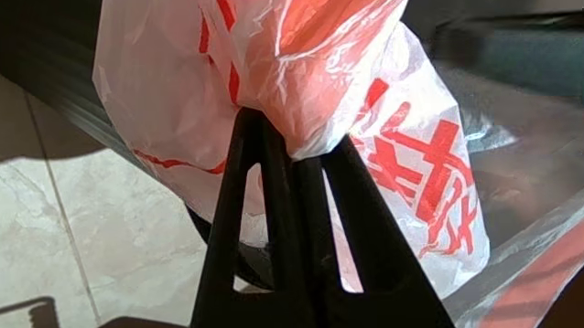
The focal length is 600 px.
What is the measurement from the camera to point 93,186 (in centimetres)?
49.2

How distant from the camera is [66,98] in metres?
0.307

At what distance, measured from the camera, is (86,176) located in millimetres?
484

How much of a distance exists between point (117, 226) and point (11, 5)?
0.845 feet

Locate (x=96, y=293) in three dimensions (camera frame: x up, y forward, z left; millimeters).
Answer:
(-118, 530, 179)

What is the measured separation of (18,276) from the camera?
0.461 metres

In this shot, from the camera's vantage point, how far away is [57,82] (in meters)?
0.305

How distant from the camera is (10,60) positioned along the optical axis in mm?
351

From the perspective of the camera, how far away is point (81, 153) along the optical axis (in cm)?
47.4

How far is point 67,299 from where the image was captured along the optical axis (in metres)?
0.506

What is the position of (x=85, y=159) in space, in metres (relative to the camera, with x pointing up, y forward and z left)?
(0.004, 0.479, 0.173)

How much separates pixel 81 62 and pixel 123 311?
1.154ft

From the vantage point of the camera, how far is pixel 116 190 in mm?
513

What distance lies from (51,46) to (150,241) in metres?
0.304

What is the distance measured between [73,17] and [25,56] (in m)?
0.078

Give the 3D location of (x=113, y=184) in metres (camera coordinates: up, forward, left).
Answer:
(-0.017, 0.509, 0.158)

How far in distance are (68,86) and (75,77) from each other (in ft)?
0.052
